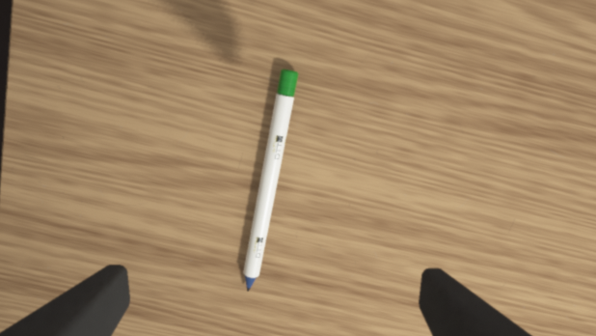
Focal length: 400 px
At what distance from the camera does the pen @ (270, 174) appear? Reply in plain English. Maybe 23.7 cm.
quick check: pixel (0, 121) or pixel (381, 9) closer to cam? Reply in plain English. Pixel (381, 9) is the nearer one.
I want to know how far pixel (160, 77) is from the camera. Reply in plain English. 23.2 cm from the camera.
